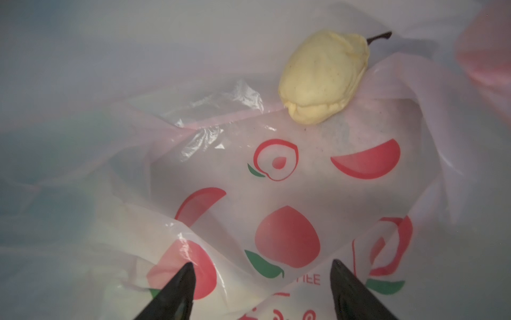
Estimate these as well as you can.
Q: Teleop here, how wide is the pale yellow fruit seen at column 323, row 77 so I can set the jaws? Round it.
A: 0.07 m
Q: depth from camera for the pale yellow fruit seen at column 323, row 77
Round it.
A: 0.15 m
